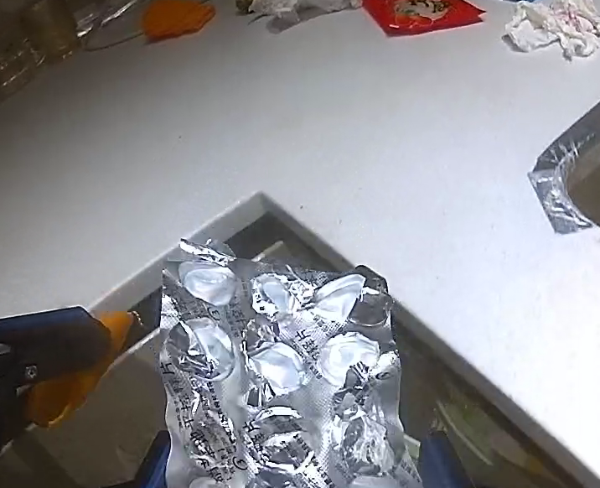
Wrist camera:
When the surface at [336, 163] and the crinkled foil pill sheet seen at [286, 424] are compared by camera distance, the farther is the surface at [336, 163].
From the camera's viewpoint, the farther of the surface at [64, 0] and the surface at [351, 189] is the surface at [64, 0].
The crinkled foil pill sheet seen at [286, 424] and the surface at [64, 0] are 736 mm apart.
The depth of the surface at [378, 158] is 310 mm.
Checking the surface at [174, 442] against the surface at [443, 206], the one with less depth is the surface at [174, 442].
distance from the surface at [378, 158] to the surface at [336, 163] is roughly 26 mm
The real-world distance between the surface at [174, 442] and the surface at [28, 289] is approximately 248 mm.
